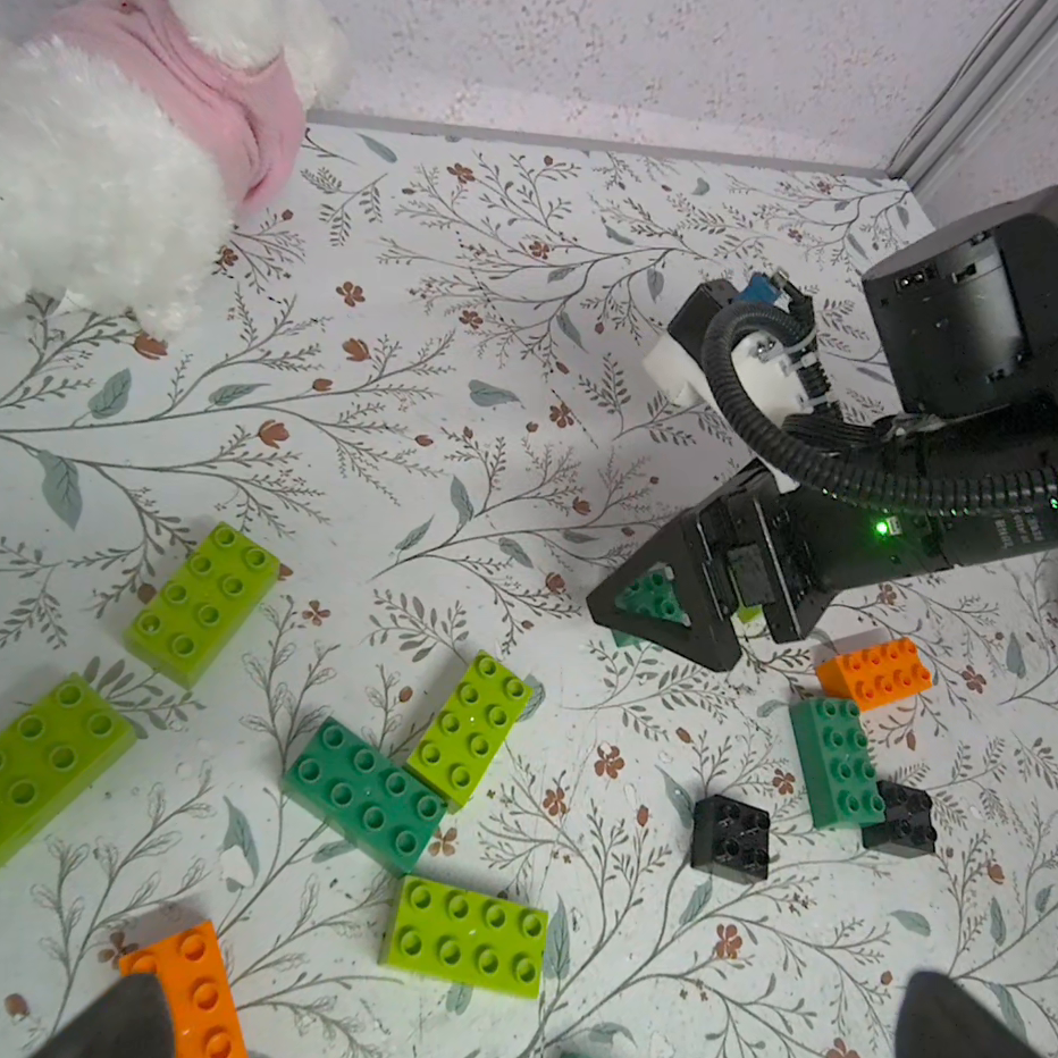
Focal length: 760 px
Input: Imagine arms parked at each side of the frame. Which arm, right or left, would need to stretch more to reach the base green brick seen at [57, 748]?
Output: Right
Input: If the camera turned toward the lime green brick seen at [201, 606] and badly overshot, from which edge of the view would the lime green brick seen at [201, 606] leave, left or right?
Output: Right
